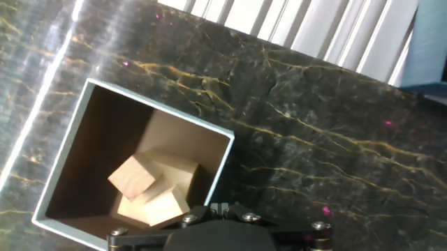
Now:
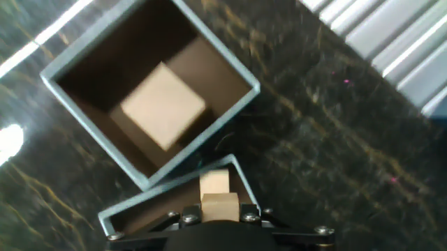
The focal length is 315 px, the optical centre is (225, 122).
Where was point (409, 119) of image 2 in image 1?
[382, 97]
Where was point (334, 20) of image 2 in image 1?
[274, 35]
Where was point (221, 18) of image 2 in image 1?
[169, 78]
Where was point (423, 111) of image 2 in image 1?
[391, 82]
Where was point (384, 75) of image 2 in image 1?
[341, 65]
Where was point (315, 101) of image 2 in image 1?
[289, 117]
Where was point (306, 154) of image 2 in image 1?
[302, 170]
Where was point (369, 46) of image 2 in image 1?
[317, 43]
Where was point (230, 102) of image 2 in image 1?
[211, 153]
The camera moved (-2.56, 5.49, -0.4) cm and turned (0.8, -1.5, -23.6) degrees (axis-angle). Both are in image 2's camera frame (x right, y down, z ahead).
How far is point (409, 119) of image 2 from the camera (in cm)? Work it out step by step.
Same point in image 1: (382, 97)
Lens distortion: small
Without the rotation = (382, 97) rotated by (-0.8, 1.5, 23.6) degrees = (388, 169)
Shift in y = 169 - 119 = 50 px
Pixels from centre = 169 - 122 = 47 px
Depth = (focal length · move down - pixels from centre · move ahead) / shift = (315 · 5.49 - 47 · (-0.4)) / 50 = (1729.35 - (-18.8)) / 50 = 1748.15 / 50 = 35.0 cm
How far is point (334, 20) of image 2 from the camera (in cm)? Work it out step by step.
Same point in image 1: (274, 35)
Lens distortion: small
Without the rotation = (274, 35) rotated by (-0.8, 1.5, 23.6) degrees = (312, 68)
Shift in y = 68 - 20 = 48 px
Pixels from centre = 68 - 122 = -54 px
Depth = (focal length · move down - pixels from centre · move ahead) / shift = (315 · 5.49 - (-54) · (-0.4)) / 48 = (1729.35 - 21.6) / 48 = 1707.75 / 48 = 35.6 cm
